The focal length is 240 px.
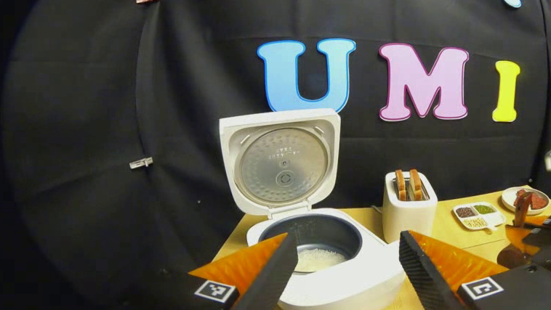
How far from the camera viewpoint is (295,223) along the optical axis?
516mm

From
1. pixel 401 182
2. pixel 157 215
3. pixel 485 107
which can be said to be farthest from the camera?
pixel 157 215

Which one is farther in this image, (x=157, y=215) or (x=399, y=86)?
(x=157, y=215)

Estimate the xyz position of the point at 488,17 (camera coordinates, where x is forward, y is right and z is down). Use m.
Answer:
(0.447, 0.772, -0.601)

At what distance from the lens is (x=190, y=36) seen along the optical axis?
0.712 m

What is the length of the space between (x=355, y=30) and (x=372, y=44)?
81mm

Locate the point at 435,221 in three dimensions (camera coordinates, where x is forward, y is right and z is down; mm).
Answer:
(576, 479, 259)

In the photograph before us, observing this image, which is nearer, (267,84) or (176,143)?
(267,84)

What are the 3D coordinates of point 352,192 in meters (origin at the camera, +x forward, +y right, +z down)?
(0.799, 0.270, 0.157)

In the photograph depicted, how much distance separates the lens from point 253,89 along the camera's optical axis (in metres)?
0.739

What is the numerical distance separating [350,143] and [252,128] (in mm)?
446

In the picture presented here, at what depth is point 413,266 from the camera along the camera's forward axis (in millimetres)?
99

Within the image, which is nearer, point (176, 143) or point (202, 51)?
point (202, 51)

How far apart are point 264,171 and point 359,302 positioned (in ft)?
1.049

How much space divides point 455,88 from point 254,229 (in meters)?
0.803

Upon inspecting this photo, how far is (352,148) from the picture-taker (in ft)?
2.451

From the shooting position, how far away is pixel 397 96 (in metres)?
0.652

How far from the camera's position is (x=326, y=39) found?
2.118 feet

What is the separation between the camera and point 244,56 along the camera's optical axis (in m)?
0.708

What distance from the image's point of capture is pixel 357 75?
66.5cm

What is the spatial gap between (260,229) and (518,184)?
3.776ft

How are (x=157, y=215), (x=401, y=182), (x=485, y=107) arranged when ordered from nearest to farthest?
(x=401, y=182) → (x=485, y=107) → (x=157, y=215)

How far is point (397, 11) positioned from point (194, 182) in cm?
102.9
